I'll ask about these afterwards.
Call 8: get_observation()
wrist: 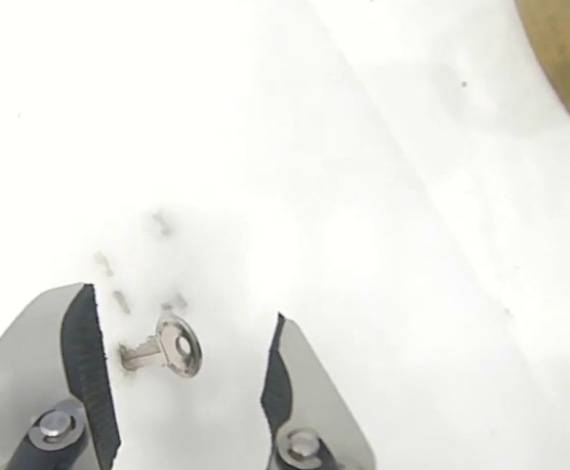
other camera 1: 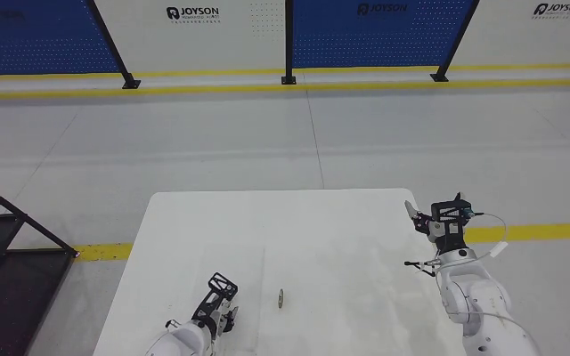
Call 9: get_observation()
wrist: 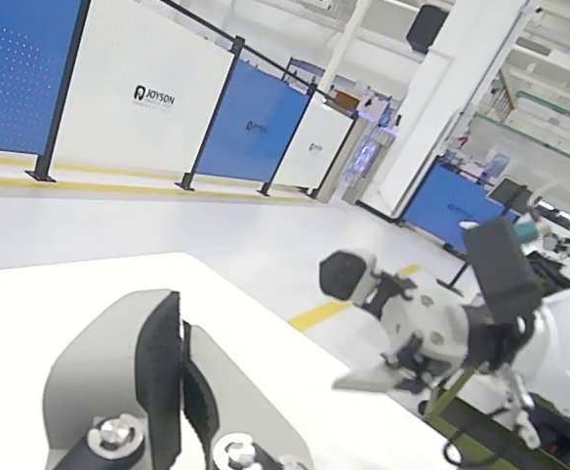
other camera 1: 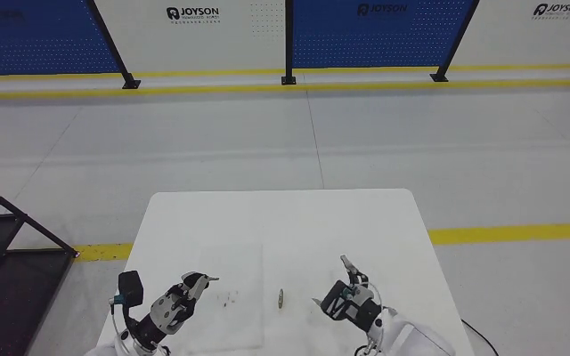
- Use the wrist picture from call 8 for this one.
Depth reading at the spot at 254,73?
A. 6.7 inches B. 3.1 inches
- A
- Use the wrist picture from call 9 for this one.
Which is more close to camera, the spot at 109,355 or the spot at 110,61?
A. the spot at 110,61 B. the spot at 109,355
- B
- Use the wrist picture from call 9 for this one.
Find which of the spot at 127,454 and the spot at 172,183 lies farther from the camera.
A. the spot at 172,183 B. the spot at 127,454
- A
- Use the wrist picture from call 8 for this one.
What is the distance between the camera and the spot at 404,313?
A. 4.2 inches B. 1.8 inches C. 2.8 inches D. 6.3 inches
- D
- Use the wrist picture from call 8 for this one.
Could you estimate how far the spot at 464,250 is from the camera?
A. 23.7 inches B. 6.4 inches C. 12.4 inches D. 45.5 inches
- B
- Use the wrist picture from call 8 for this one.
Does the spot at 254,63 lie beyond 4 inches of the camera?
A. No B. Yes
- B
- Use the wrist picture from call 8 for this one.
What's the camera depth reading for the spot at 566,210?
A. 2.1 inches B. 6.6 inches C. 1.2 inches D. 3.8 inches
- B
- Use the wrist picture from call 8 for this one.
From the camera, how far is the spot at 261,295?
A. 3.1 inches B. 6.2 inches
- B
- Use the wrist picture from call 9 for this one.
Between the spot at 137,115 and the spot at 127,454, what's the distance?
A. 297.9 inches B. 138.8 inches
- B
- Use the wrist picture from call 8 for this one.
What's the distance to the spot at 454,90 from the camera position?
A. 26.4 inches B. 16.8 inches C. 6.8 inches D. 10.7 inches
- C
